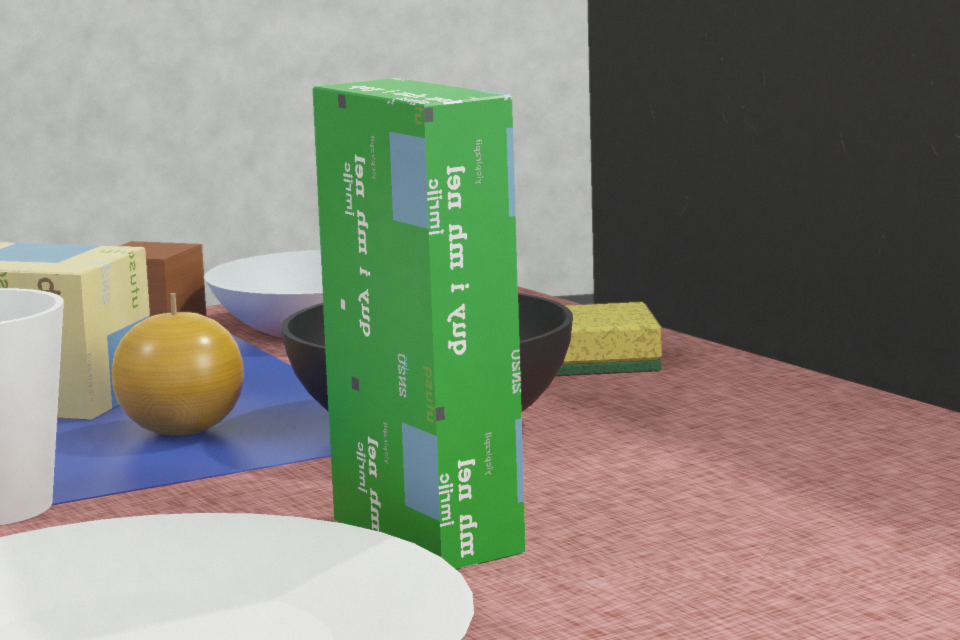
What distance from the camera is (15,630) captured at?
764 millimetres

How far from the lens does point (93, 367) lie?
1050mm

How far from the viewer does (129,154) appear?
4341 mm

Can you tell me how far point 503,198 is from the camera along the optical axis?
80.5cm

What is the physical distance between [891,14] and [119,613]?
0.609m

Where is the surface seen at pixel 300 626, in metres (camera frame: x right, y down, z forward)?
(-0.063, 0.108, 0.759)

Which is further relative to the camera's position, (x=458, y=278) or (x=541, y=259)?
(x=541, y=259)

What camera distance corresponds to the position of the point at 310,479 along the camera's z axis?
946 millimetres

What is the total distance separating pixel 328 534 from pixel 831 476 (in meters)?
0.235

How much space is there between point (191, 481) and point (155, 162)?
136.48 inches

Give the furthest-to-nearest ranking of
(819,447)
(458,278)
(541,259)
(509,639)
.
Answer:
(541,259) > (819,447) > (458,278) > (509,639)

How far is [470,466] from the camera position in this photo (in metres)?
0.818

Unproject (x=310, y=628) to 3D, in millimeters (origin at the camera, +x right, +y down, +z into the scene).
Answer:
(-60, 109, 757)

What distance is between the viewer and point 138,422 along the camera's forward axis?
100.7cm

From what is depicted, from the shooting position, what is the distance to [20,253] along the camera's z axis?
1089mm

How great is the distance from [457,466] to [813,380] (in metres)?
0.323

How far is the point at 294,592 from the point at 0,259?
360 mm

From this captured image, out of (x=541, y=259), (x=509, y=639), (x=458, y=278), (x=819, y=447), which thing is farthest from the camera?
(x=541, y=259)

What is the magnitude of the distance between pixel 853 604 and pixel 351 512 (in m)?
0.213

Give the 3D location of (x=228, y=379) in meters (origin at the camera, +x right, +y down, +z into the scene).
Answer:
(-0.118, 0.028, 1.003)

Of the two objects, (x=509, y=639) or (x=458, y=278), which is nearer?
(x=509, y=639)

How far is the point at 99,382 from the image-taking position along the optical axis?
105.6 cm
